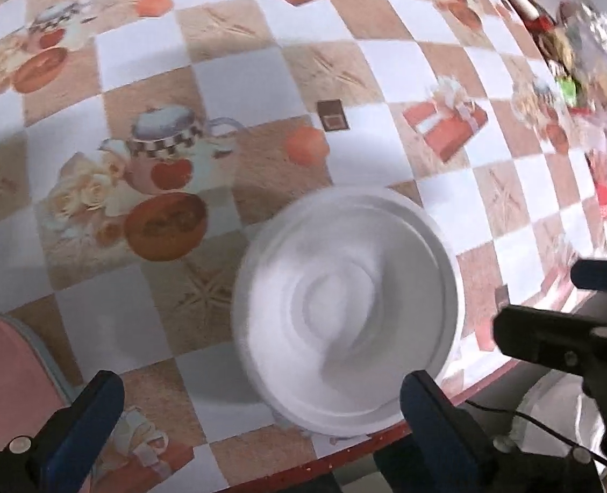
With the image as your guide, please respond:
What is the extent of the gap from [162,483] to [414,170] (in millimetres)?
291

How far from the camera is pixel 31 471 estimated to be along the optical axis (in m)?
0.044

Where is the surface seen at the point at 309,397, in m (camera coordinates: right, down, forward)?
(0.005, 0.081, 0.166)

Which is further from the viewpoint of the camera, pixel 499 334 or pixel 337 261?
pixel 337 261

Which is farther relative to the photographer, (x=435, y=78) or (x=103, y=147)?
(x=435, y=78)

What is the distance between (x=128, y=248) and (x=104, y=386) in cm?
11.8

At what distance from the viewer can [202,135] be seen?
0.200 m

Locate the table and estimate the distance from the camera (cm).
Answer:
(215, 73), 20.5 cm

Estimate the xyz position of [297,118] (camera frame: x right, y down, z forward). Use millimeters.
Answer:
(-2, -88, 216)

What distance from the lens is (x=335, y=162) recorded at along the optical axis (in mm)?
220

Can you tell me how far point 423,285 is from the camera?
19.3cm

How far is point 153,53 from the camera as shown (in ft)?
0.642

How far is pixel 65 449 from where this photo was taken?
0.184 feet

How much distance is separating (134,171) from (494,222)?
28.0cm

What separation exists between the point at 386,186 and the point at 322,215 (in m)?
0.078

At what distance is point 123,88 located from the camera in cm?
18.9

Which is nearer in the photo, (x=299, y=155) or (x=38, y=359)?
(x=38, y=359)

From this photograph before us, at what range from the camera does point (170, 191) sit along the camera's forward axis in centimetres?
19.2
